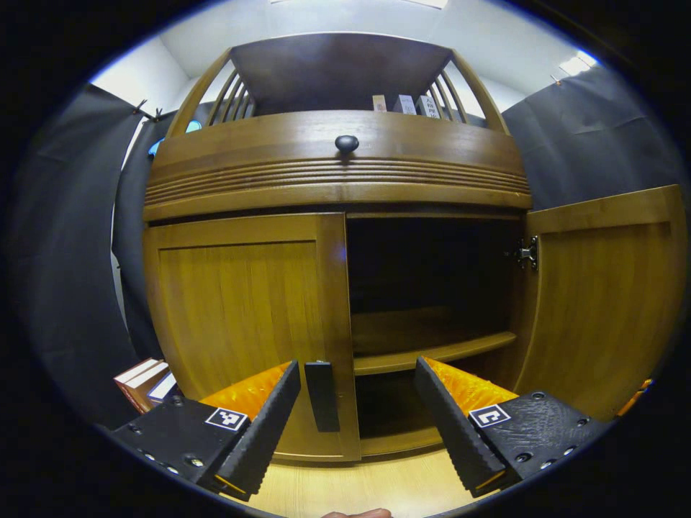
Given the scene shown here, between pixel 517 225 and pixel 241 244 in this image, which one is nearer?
pixel 241 244

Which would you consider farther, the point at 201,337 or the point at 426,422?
the point at 426,422

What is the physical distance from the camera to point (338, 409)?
10.15 inches

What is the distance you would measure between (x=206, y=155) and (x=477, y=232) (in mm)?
470

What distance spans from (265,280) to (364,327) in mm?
233

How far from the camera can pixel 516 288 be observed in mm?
285

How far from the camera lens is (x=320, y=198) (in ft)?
0.781

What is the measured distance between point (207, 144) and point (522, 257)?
1.536 ft

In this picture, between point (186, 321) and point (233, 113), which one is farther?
point (233, 113)

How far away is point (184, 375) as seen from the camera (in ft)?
0.763

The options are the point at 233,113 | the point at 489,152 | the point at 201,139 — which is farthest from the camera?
the point at 233,113

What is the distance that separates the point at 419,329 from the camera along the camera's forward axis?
0.365 metres

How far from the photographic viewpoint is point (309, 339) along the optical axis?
0.251 meters

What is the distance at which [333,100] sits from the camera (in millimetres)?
560

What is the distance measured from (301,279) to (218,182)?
16.3 cm

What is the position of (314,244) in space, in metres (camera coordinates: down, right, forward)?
(-0.018, -0.034, 0.244)

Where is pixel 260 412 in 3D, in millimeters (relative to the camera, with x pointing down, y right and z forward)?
(77, -40, 76)

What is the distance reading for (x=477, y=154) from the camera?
0.842 feet

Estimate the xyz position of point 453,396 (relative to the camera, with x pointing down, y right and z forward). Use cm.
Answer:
(7.7, 5.1, 8.5)

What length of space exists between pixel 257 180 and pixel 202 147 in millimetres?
107

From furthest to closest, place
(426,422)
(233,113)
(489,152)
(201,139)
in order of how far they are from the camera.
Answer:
(233,113) → (426,422) → (489,152) → (201,139)

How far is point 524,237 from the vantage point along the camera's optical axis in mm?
263

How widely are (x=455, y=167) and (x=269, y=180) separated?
23.0 centimetres
